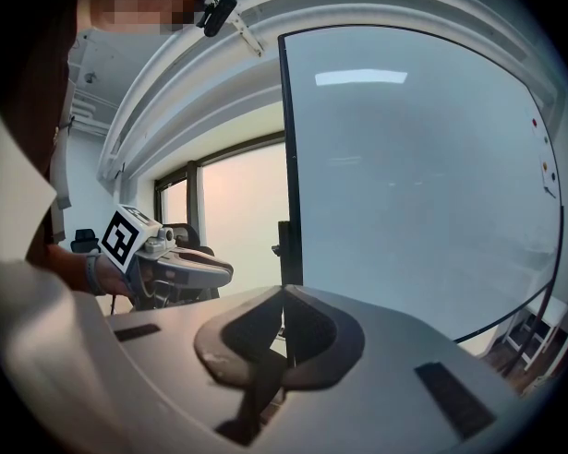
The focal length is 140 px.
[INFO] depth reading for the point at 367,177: 0.202 meters
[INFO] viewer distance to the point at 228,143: 0.989 meters
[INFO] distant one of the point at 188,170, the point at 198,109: the point at 188,170
